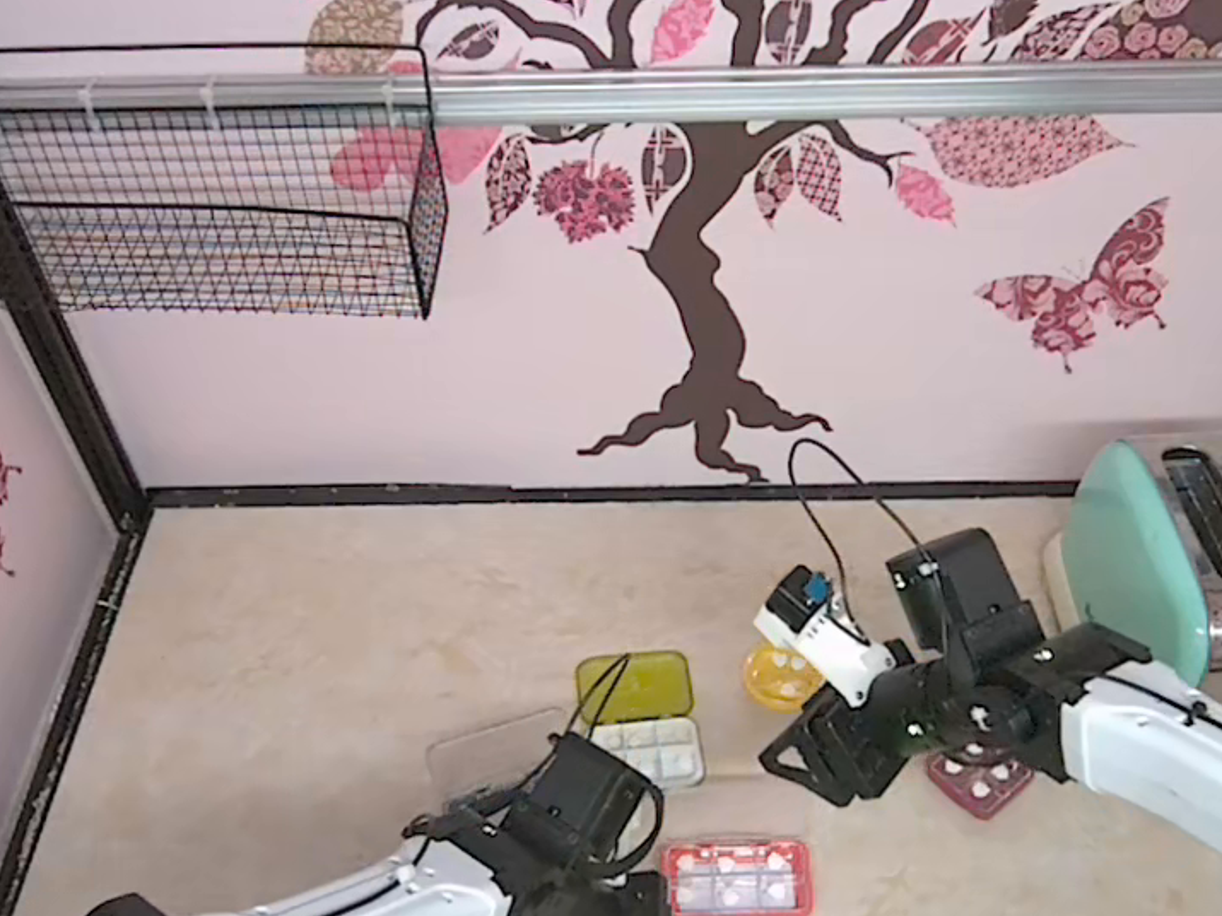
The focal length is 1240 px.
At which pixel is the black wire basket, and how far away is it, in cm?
(265, 209), 81.2 cm
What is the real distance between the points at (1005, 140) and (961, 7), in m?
0.124
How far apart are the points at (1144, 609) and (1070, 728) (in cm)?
33.9
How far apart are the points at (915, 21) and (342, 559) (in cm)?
69.1
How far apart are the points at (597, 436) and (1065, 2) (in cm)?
55.8
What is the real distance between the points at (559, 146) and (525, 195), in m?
0.054
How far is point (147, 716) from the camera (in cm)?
108.0
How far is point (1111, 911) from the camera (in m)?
0.952
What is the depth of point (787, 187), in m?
1.046
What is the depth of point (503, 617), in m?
1.143
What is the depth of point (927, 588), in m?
0.731
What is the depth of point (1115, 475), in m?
1.002
